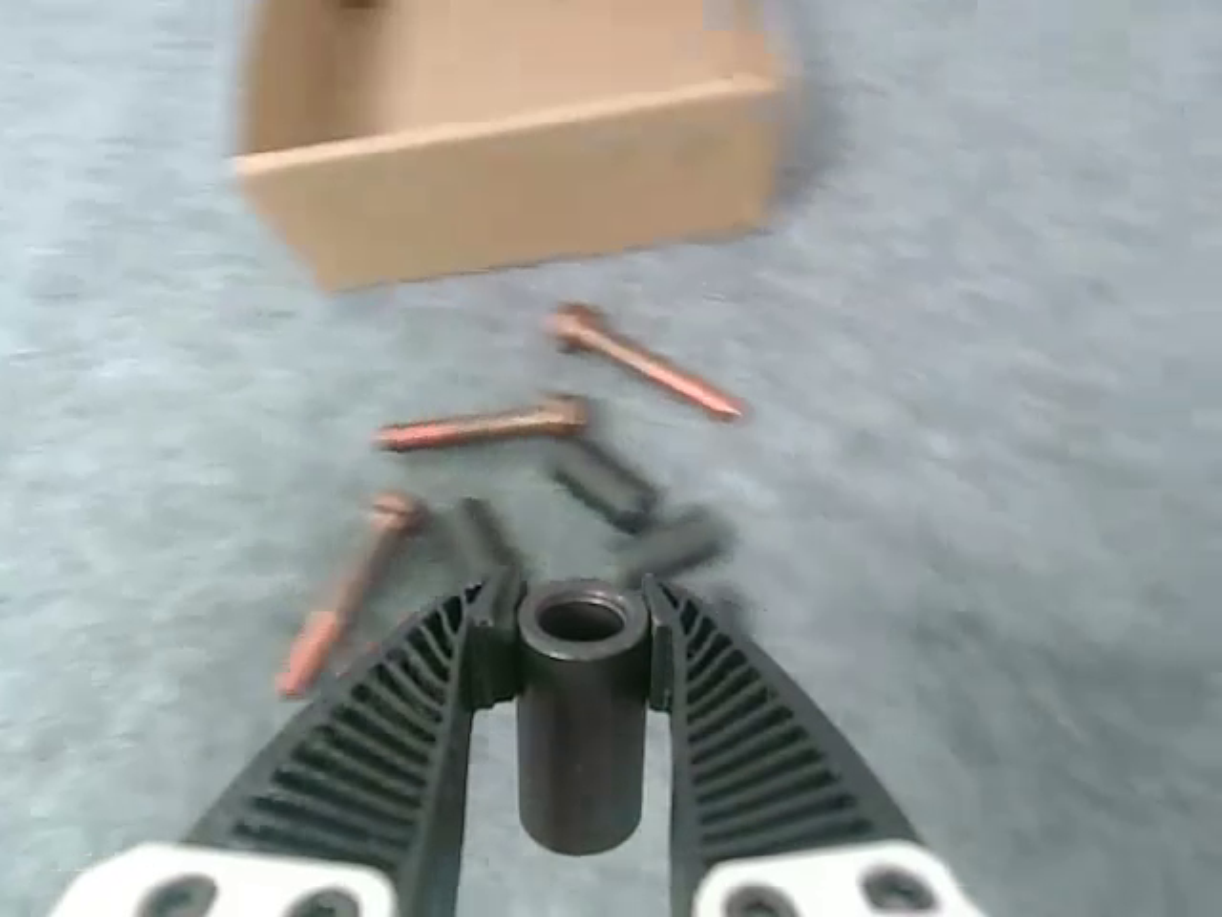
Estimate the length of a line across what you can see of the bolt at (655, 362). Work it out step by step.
Actual span ≈ 7.4 cm
Opposite edges: (553, 317), (738, 399)
Apparent span = √((738 - 553)² + (399 - 317)²) = 202 px
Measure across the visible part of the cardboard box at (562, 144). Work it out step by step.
Actual span ≈ 19.5 cm
Opposite edges: (243, 144), (778, 144)
Apparent span = 778 - 243 = 535 px
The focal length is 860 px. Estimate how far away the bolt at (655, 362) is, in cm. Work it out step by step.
Depth = focal length · actual span / apparent span = 860 · 7.4 / 202 = 31.5 cm
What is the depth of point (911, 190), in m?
0.34
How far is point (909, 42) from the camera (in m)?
0.38
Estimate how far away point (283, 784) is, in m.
0.09
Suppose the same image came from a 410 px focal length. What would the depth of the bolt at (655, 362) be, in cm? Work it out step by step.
Depth = focal length · actual span / apparent span = 410 · 7.4 / 202 = 15.0 cm
